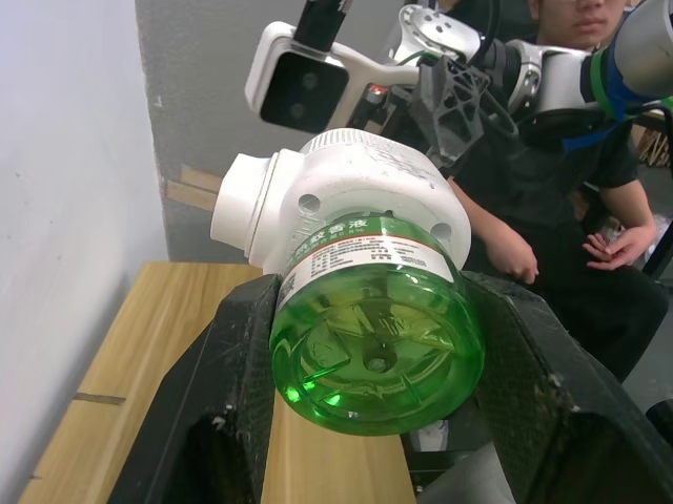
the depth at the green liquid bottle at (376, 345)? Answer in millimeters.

81 mm

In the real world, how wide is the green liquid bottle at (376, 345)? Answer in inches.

1.5 in

